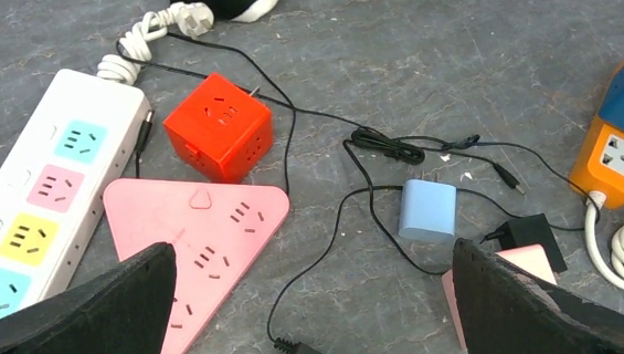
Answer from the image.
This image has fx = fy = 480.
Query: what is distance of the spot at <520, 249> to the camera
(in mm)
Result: 330
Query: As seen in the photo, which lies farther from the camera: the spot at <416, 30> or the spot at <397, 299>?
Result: spot at <416, 30>
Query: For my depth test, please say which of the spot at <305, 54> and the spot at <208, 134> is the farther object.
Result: spot at <305, 54>
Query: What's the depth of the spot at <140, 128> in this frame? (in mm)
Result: 408
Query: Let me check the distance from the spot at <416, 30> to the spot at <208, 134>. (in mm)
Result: 249
